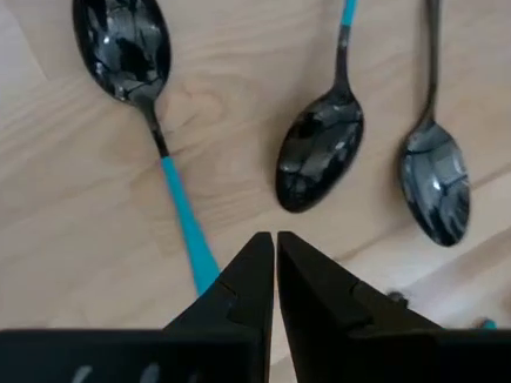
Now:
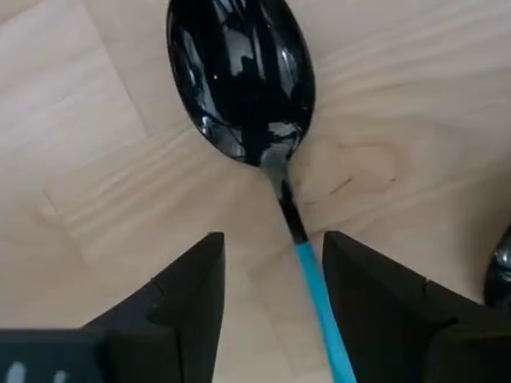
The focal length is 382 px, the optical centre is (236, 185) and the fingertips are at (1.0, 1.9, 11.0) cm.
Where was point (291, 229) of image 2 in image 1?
[160, 151]
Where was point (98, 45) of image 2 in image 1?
[3, 6]
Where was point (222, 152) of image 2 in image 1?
[109, 94]
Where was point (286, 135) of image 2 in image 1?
[156, 79]
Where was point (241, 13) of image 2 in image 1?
[129, 0]
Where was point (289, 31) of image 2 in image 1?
[156, 14]
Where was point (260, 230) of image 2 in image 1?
[136, 152]
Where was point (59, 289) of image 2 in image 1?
out of view
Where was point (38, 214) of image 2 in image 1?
out of view
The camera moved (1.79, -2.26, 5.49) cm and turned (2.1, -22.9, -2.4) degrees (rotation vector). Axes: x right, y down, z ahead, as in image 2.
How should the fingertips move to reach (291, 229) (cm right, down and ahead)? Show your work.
In image 1: (160, 151)
Lens distortion: small
Without the rotation = (160, 151) rotated by (-2.1, 22.9, 2.4) degrees = (316, 165)
Disparity in y = 165 - 229 = -64 px
Pixels from centre = 165 - 185 = -20 px
Depth = (focal length * move down - pixels from centre * move ahead) / disparity = (382 * (-2.26) - (-20) * 5.49) / (-64) = (-863.32 - (-109.8)) / (-64) = -753.52 / (-64) = 11.8 cm
Right of the camera = (x - centre x) * depth / focal length = (291 - 236) * 11.8 / 382 = 1.7 cm
Down from the camera = (y - centre y) * depth / focal length = (229 - 185) * 11.8 / 382 = 1.4 cm
Offset = (right, down, depth) - fingertips = (1.7, 1.4, 11.8) - (1.0, 1.9, 11.0) = (0.7, -0.5, 0.8) cm
Would the fingertips close on that exact spot? maybe
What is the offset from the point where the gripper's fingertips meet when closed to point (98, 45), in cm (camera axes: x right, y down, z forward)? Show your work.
In image 1: (3, 6)
Lens distortion: small
Without the rotation = (3, 6) rotated by (-2.1, 22.9, 2.4) degrees = (187, 40)
Disparity in x = 187 - 98 = 89 px
Pixels from centre = 187 - 236 = -49 px
Depth = (focal length * move right - pixels from centre * move ahead) / disparity = (382 * 1.79 - (-49) * 5.49) / 89 = (683.78 - (-269.01)) / 89 = 952.79 / 89 = 10.7 cm
Right of the camera = (x - centre x) * depth / focal length = (98 - 236) * 10.7 / 382 = -3.9 cm
Down from the camera = (y - centre y) * depth / focal length = (45 - 185) * 10.7 / 382 = -3.9 cm
Offset = (right, down, depth) - fingertips = (-3.9, -3.9, 10.7) - (1.0, 1.9, 11.0) = (-4.9, -5.8, -0.3) cm
Would the fingertips close on that exact spot? no
